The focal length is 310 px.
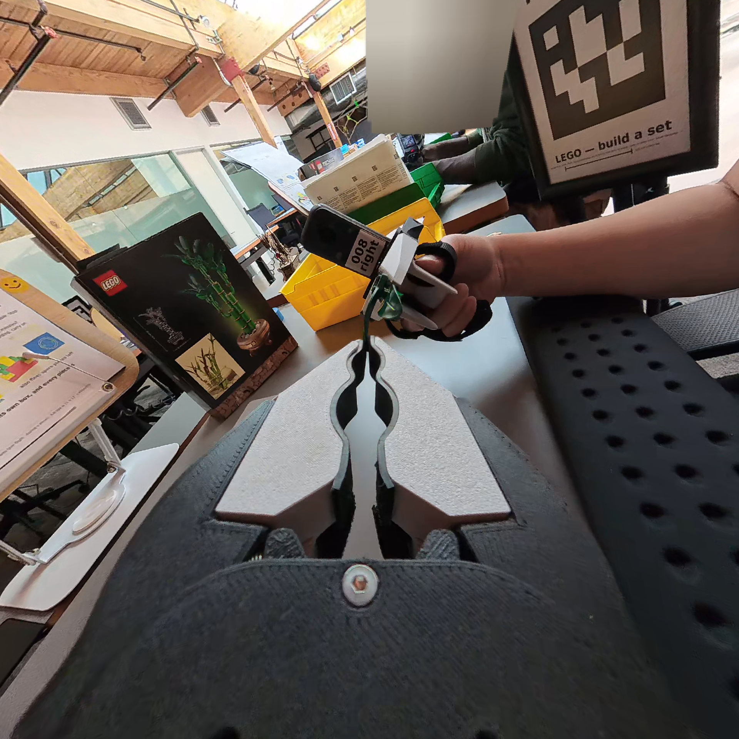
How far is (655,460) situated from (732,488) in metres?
0.029

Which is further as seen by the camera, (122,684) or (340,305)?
(340,305)

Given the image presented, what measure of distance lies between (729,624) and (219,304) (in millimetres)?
566

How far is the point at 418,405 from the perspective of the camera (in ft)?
0.306

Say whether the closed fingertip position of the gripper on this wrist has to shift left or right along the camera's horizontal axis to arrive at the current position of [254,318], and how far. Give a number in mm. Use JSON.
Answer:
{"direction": "left", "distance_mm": 197}

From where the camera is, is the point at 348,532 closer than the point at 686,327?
Yes

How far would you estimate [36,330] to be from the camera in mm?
399

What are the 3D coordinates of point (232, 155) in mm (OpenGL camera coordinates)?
(-560, 877, -1270)

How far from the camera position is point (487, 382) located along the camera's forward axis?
31.0 centimetres

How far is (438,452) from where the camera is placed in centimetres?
7.8

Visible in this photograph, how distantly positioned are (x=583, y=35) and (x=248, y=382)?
2.189 feet

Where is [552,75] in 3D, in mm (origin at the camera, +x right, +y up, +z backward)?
(265, 426, -449)

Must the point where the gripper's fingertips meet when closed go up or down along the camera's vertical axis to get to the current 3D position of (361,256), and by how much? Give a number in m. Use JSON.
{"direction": "up", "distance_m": 0.102}

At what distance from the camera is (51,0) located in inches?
111.37

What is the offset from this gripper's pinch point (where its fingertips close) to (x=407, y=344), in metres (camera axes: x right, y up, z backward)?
(0.053, 0.020, -0.279)

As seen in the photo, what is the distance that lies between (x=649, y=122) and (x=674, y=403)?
430mm

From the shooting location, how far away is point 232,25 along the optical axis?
4872 millimetres

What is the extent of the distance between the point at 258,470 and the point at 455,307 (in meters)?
0.230

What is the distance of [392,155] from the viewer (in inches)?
26.73

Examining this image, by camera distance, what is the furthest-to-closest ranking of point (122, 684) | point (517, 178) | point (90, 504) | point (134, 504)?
point (517, 178), point (90, 504), point (134, 504), point (122, 684)

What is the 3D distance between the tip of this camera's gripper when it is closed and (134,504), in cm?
46.1

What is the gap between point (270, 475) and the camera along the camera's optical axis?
2.86 inches

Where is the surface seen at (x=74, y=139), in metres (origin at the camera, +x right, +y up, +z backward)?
(-3.787, 2.957, -3.980)

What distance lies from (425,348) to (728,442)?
0.896ft

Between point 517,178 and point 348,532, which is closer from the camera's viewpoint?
point 348,532

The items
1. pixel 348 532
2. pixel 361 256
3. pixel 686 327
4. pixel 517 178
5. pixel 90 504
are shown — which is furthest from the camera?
pixel 517 178

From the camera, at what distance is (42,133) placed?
12.026 feet
